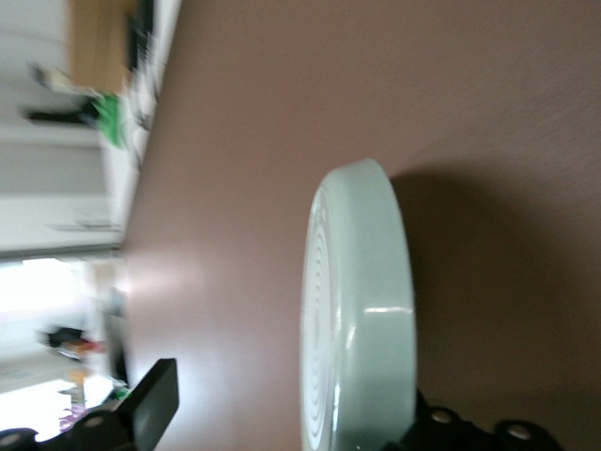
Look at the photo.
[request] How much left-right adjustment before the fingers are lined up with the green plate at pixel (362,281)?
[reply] 0.029 metres right
